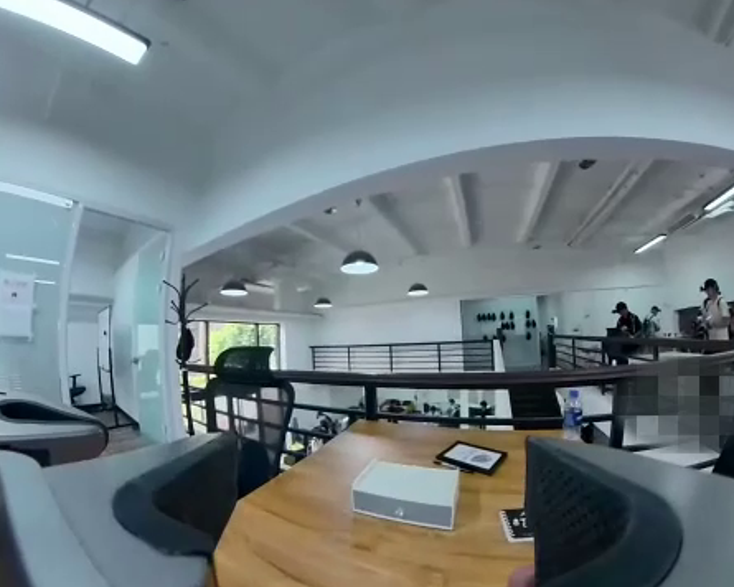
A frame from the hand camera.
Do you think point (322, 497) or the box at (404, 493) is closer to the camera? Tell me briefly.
The box at (404, 493) is closer.
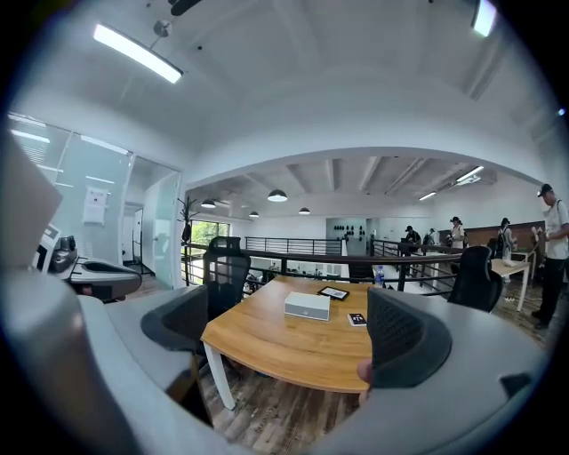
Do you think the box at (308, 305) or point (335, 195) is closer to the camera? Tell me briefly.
The box at (308, 305) is closer.
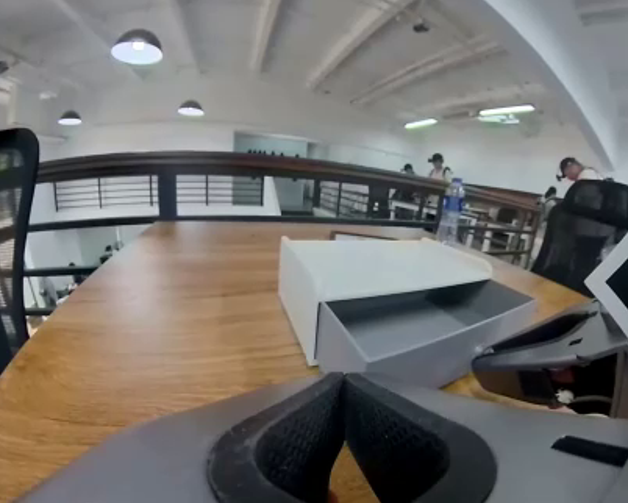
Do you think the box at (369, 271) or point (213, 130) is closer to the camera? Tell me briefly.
The box at (369, 271) is closer.
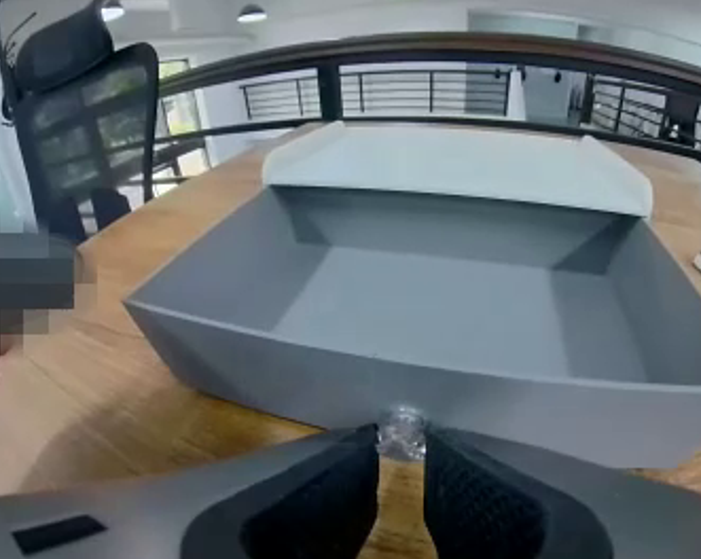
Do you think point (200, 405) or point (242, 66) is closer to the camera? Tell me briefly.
Point (200, 405) is closer.
